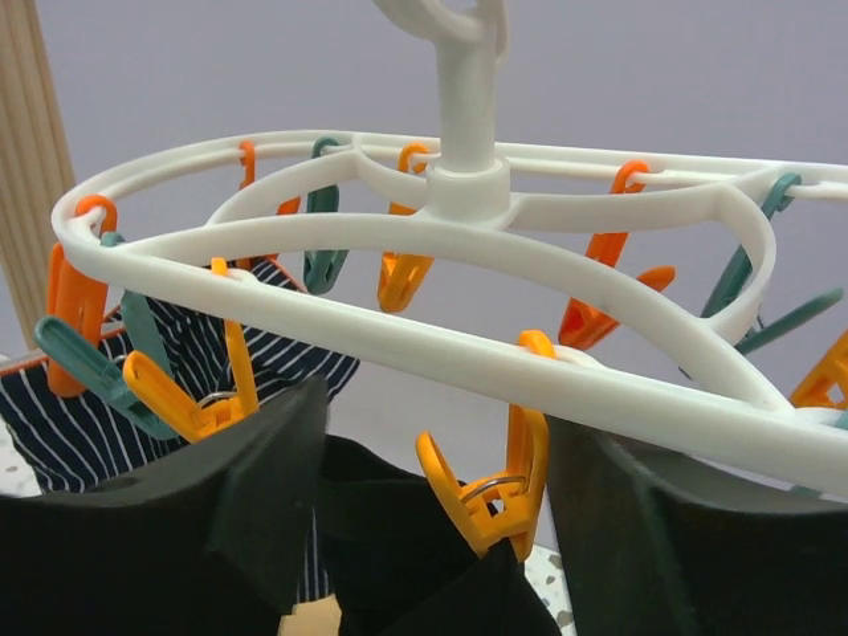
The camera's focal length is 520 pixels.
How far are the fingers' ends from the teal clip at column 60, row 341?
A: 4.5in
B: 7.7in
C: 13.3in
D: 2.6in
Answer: A
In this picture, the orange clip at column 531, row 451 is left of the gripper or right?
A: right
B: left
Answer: A
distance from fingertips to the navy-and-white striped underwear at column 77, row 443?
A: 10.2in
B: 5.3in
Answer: B
